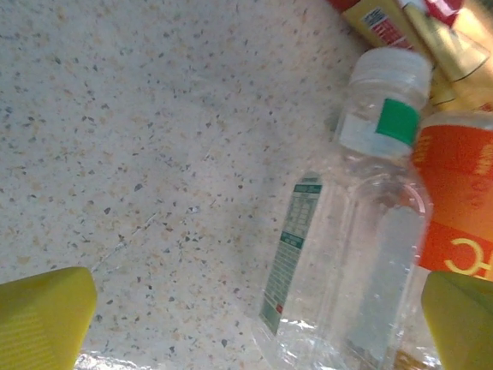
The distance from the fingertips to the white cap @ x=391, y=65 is 130mm.
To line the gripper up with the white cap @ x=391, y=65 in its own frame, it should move 66mm right and 41mm up.
